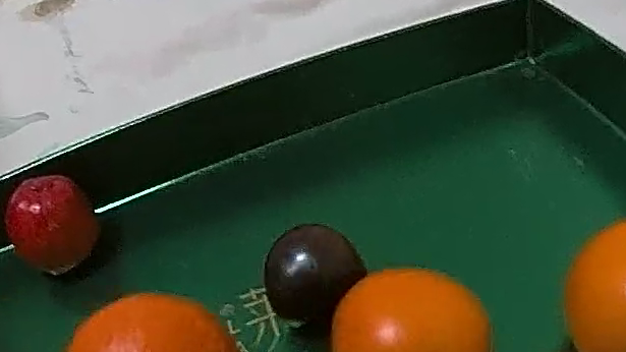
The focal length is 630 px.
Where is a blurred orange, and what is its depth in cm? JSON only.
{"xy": [410, 343], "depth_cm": 12.9}
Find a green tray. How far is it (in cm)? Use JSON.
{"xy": [571, 56], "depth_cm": 23.6}
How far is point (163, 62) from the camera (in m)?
0.305
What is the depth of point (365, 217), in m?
0.211
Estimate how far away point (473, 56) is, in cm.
25.8
